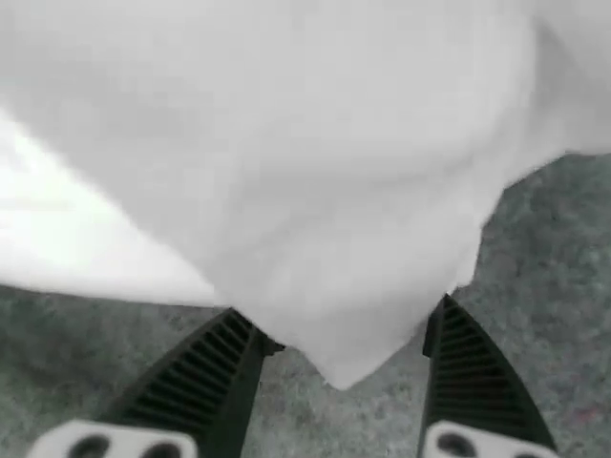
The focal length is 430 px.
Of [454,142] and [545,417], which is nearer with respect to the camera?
[454,142]

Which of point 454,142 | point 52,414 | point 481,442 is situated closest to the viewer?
point 481,442

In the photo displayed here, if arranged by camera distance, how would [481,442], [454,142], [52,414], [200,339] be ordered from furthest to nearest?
[52,414], [454,142], [200,339], [481,442]

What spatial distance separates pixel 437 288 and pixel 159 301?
0.293 ft

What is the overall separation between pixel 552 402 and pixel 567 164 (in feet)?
0.279

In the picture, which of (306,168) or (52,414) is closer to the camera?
(306,168)

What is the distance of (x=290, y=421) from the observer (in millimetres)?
156

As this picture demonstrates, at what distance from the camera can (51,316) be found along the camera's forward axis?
14.2cm

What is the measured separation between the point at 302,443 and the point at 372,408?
30 millimetres

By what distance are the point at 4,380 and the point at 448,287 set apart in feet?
0.504

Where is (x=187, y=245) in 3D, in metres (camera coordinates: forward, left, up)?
(0.137, 0.040, -0.005)

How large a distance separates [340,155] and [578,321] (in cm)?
9.7

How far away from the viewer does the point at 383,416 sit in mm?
155

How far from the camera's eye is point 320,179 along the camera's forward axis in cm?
13.1

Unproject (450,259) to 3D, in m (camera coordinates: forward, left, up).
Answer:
(0.134, -0.042, -0.009)

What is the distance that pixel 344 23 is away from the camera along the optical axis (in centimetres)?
12.1

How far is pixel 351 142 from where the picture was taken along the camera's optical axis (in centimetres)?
12.7

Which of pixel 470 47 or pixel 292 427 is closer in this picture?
pixel 470 47

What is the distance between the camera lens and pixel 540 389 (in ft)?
0.498

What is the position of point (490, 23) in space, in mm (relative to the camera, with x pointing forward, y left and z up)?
(119, -48, 57)

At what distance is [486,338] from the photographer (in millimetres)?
105

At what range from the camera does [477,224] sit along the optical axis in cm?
13.4

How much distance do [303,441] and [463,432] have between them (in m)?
0.099
